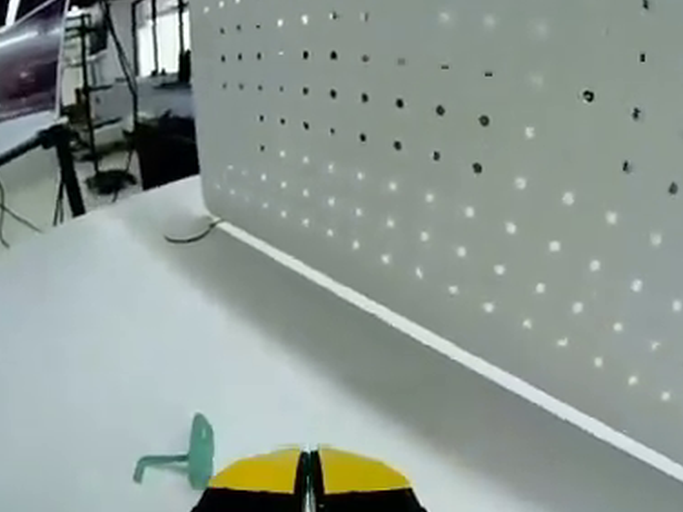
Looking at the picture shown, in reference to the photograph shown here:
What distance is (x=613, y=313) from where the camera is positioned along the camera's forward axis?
0.163 m

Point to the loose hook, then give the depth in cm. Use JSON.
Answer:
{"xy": [191, 458], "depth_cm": 15.6}

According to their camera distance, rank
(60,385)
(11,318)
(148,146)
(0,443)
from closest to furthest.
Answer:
(0,443)
(60,385)
(11,318)
(148,146)

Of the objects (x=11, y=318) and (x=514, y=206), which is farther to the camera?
(x=11, y=318)

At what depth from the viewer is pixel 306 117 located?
0.856 ft

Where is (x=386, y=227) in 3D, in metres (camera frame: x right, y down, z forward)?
(0.029, -0.018, 0.251)

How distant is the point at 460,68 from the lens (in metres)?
0.175

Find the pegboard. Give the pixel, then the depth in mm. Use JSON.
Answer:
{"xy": [540, 151], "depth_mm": 165}

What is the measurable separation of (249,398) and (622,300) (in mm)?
216

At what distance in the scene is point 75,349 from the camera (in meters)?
0.229

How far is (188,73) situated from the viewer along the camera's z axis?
237.4cm

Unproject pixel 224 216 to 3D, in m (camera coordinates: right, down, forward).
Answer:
(-0.123, -0.042, 0.390)

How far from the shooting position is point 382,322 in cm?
27.8

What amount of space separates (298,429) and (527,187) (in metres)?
0.177

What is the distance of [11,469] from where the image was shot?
135 mm

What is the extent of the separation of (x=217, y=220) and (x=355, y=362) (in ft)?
0.815

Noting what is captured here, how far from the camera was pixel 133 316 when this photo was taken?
268mm

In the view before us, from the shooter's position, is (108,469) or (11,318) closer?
(108,469)

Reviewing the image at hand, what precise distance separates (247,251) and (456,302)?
0.208 metres
